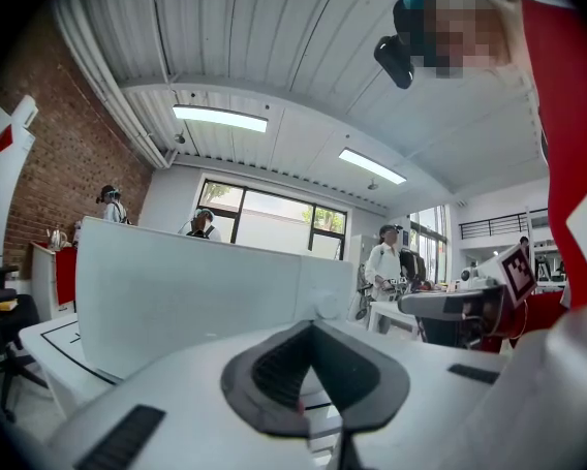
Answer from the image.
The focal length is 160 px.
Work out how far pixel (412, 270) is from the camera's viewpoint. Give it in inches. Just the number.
136.3
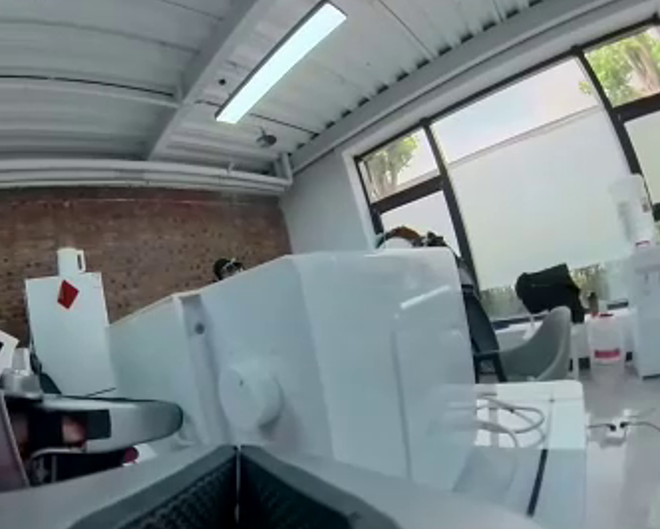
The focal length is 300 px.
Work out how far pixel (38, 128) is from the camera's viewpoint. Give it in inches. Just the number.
64.2
